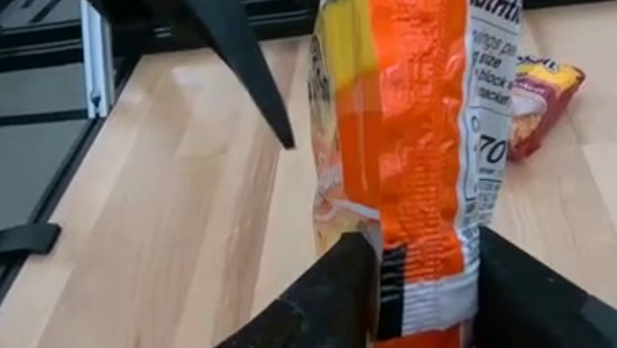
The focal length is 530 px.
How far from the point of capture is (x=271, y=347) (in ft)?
0.20

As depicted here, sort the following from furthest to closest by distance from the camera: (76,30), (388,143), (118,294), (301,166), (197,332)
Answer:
1. (76,30)
2. (301,166)
3. (118,294)
4. (197,332)
5. (388,143)

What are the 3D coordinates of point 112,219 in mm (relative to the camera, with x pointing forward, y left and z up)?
(424, 149, -34)

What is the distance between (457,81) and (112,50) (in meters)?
0.56

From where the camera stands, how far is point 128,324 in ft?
1.15

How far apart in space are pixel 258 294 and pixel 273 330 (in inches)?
11.27

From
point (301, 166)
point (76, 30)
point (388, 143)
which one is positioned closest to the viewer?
point (388, 143)

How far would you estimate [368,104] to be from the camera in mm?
82

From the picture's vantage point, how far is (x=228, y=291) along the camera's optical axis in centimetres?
35.1

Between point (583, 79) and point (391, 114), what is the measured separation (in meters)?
0.38

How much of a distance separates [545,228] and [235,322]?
8.07 inches

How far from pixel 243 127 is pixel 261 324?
1.354 feet

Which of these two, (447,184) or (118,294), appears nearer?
(447,184)

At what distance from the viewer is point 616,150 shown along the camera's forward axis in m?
0.36

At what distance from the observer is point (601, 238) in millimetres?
318

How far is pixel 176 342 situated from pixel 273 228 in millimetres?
97

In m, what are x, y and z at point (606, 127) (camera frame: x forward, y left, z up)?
(0.383, -0.226, 0.035)

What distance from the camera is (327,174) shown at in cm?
10.7

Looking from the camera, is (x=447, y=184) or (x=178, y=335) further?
(x=178, y=335)

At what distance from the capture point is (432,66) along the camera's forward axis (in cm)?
7.9

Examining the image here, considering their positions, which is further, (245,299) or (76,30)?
(76,30)

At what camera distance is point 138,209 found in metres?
0.43

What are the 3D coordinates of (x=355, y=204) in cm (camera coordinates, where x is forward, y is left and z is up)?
(9.2, -0.8, -0.5)
